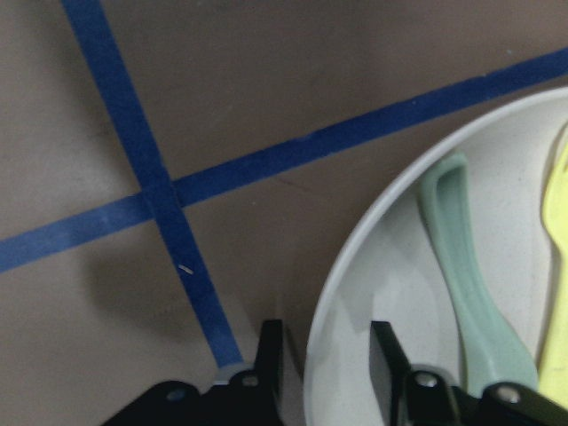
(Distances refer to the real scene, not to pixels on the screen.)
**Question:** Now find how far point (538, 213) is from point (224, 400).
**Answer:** 16 centimetres.

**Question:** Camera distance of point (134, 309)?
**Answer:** 17 centimetres.

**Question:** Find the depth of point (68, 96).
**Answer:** 14 centimetres.

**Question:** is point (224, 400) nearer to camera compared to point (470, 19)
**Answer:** Yes.

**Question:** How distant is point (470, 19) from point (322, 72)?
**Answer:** 6 centimetres.

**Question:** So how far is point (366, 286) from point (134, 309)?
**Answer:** 10 centimetres.

